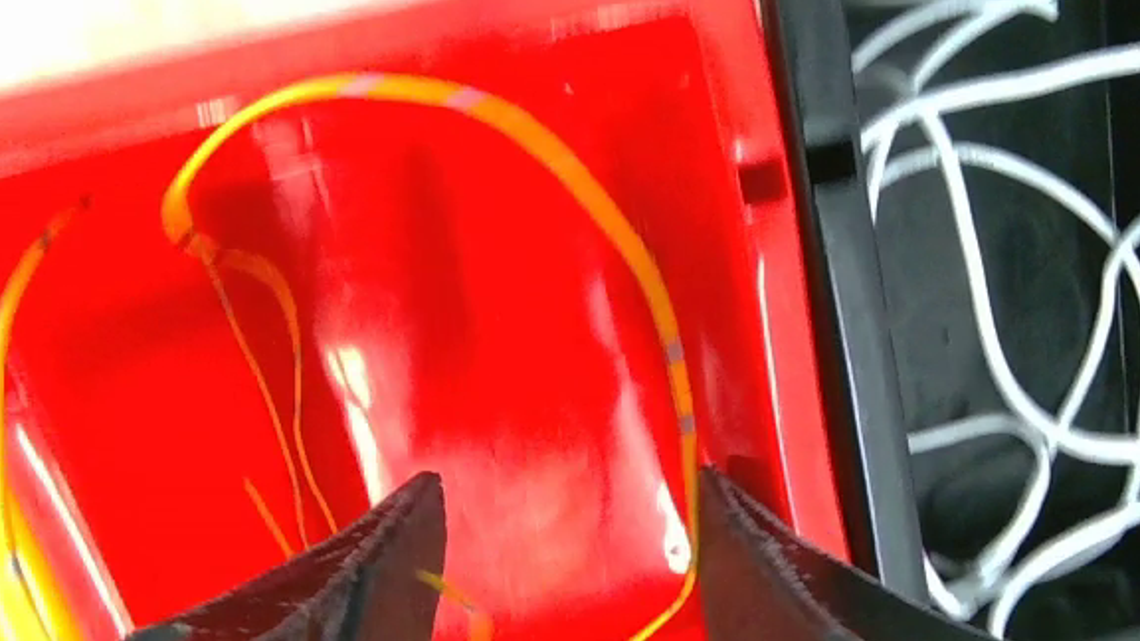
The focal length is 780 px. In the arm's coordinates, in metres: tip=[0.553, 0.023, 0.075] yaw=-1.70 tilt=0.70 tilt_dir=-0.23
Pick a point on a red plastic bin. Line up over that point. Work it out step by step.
Red plastic bin: pixel (454, 297)
Going straight down, the gripper lands at: (555, 429)
Offset right in the image ~ -0.024 m
Offset up in the image ~ 0.032 m
Image right, in the arm's axes = (cos(yaw), sin(yaw)) = (cos(-1.70), sin(-1.70)) = (-0.129, -0.992)
Image up, in the arm's axes = (-sin(yaw), cos(yaw)) = (0.992, -0.129)
Move = offset right * image right + offset up * image up = -0.024 * (-0.129, -0.992) + 0.032 * (0.992, -0.129) = (0.035, 0.020) m
Target = tip + move = (0.553, 0.023) + (0.035, 0.020) = (0.588, 0.043) m
Distance to move = sqrt(0.035**2 + 0.020**2) = 0.040 m
Lined up to begin with (within 0.02 m)? 0.040 >= 0.02, so no
